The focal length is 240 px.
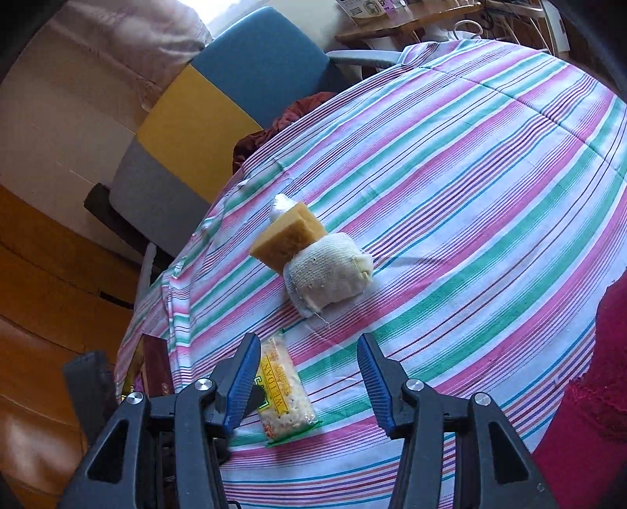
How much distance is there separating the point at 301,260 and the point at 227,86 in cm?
83.9

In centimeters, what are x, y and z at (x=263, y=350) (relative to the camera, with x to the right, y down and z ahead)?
(-4.4, 7.6, 22.5)

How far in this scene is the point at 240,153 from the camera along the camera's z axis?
1.956 ft

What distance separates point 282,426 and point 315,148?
37.8cm

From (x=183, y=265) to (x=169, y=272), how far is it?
0.097 m

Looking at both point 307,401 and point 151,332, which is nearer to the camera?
point 307,401

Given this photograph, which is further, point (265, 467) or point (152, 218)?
point (152, 218)

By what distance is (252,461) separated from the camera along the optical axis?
19.3cm

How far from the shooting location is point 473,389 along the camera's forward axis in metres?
0.119

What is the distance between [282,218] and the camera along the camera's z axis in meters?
0.233

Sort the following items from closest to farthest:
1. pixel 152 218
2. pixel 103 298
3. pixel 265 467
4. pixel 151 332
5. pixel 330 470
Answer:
pixel 330 470, pixel 265 467, pixel 151 332, pixel 152 218, pixel 103 298

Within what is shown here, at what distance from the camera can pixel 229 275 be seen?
1.158 ft

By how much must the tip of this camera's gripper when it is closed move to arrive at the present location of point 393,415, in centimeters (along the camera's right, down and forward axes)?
(2.7, 1.0, -6.4)

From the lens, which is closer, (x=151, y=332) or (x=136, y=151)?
(x=151, y=332)

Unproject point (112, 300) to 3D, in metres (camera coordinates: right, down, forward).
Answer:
(-1.172, 0.162, 1.083)

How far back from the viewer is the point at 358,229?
24.2 cm

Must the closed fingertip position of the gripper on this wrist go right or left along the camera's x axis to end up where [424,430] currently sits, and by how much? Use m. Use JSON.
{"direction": "right", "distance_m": 0.032}

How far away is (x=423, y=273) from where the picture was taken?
181 millimetres

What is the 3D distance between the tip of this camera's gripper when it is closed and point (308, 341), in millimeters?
99

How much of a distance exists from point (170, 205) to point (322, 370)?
102.3 cm

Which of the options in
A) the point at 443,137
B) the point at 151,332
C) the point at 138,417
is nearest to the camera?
the point at 138,417

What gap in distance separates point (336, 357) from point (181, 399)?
0.151 m

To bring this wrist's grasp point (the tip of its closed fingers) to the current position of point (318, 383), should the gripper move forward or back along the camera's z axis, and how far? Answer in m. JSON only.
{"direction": "forward", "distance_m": 0.067}

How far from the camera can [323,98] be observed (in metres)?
0.594

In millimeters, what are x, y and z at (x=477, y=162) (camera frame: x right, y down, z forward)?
(169, -111, 178)

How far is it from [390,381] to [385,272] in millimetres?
137

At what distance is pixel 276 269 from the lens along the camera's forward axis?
0.258 metres
